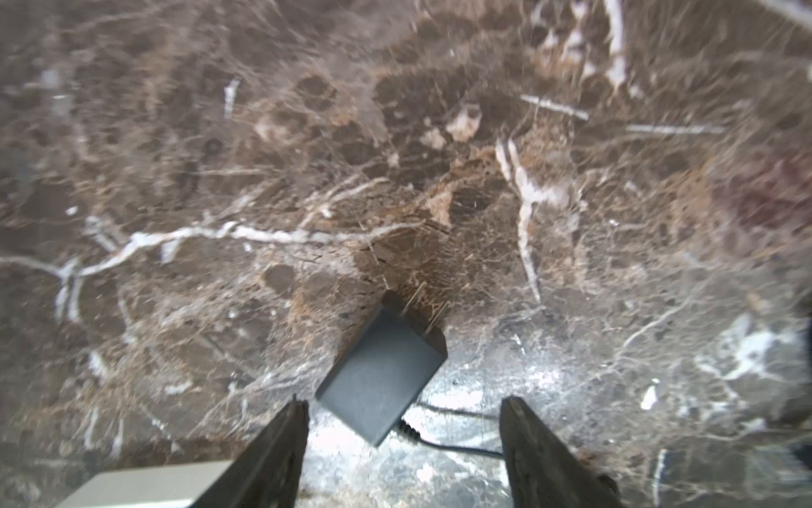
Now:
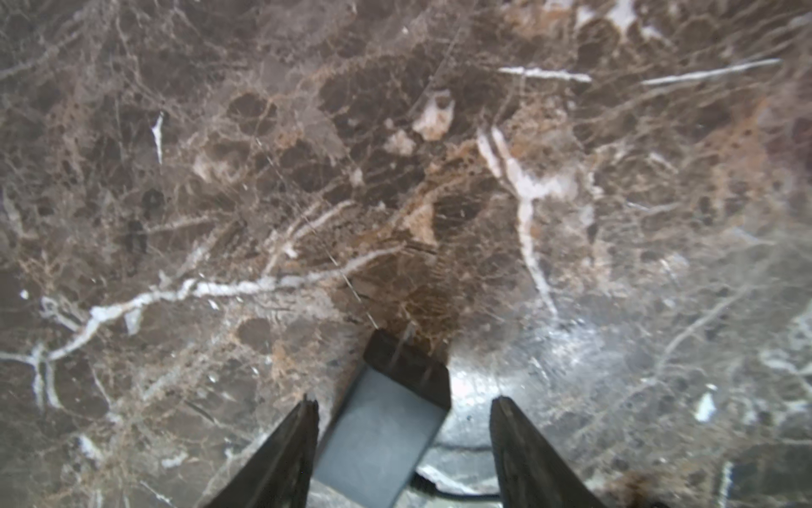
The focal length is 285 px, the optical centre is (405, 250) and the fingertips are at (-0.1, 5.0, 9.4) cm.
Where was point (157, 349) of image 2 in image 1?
[186, 279]
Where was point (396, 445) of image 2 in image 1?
[394, 384]
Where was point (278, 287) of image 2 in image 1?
[309, 241]
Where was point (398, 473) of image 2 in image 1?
[394, 406]
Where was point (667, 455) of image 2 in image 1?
[615, 436]
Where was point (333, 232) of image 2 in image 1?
[366, 202]
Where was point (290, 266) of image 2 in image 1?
[323, 225]
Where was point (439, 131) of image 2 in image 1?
[466, 135]
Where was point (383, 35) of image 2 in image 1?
[434, 53]
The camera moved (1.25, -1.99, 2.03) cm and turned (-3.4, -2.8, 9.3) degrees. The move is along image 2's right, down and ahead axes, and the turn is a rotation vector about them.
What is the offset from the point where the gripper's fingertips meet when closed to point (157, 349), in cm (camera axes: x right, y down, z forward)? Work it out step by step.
Match in image 1: (186, 279)
Lens distortion: small
With the camera's turn undone = (186, 279) rotated by (3.4, 2.8, -9.3) degrees = (215, 294)
Shift in x = 215 − 157 = 58 px
Pixels from centre = 215 − 405 = -190 px
Depth = (focal length × move right − pixels from centre × move ahead) / shift = (285 × 1.25 − (-190) × 2.03) / 58 = (356.25 − (-385.7)) / 58 = 741.95 / 58 = 12.8 cm
Right of the camera ≈ -11.2 cm
Down from the camera ≈ 4.1 cm
Offset = (right, down, depth) − fingertips = (-11.2, 4.1, 12.8) − (-0.1, 5.0, 9.4) = (-11.1, -0.9, 3.4) cm
Between the fingers? no
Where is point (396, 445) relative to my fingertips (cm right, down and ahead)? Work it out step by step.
Match in image 1: (394, 384)
Lens distortion: small
With the camera's turn undone = (394, 384) rotated by (3.4, 2.8, -9.3) degrees = (428, 363)
Shift in y = 363 − 445 = -82 px
Pixels from centre = 363 − 250 = 113 px
Depth = (focal length × move down − pixels from centre × move ahead) / shift = (285 × (-1.99) − 113 × 2.03) / (-82) = (-567.15 − 229.39) / (-82) = -796.54 / (-82) = 9.7 cm
Right of the camera ≈ -0.3 cm
Down from the camera ≈ 6.2 cm
Offset = (right, down, depth) − fingertips = (-0.3, 6.2, 9.7) − (-0.1, 5.0, 9.4) = (-0.2, 1.2, 0.3) cm
Between the fingers? maybe
